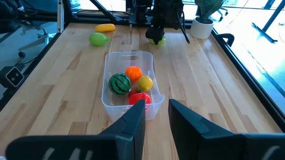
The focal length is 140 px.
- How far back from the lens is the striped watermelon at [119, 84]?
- 38.7 centimeters
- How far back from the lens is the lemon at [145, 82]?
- 40.5 centimeters
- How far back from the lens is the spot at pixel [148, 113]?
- 34.4 centimeters
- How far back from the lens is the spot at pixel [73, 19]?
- 72.2 centimeters
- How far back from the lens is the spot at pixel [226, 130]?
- 6.0 centimeters
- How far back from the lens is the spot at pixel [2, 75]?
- 36.6 centimeters
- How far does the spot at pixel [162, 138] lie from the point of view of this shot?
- 34.1 centimeters
